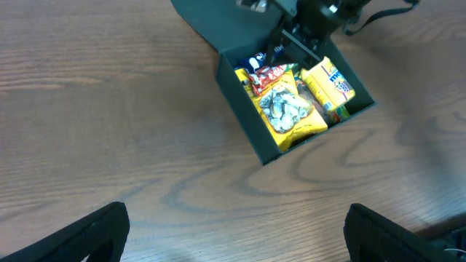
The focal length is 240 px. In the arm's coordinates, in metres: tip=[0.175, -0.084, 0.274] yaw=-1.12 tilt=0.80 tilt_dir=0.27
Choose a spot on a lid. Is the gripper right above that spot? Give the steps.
Lid: pixel (231, 26)
Going straight down, the gripper lands at: (199, 212)
Gap right in the picture ≈ 0.044 m
Gap up in the picture ≈ 0.350 m
Picture right, in the arm's axes = (cos(yaw), sin(yaw)) = (cos(-1.12), sin(-1.12)) = (0.436, -0.900)
Picture up, in the arm's axes = (-sin(yaw), cos(yaw)) = (0.900, 0.436)
Move = gap right × picture right + gap up × picture up = 0.044 × (0.436, -0.900) + 0.350 × (0.900, 0.436) = (0.334, 0.113) m
Goal = tip + move = (0.175, -0.084) + (0.334, 0.113) = (0.509, 0.029) m
Length of the move = √(0.334² + 0.113²) = 0.353 m
Lined up (within 0.02 m)? 0.353 ≥ 0.02, so no
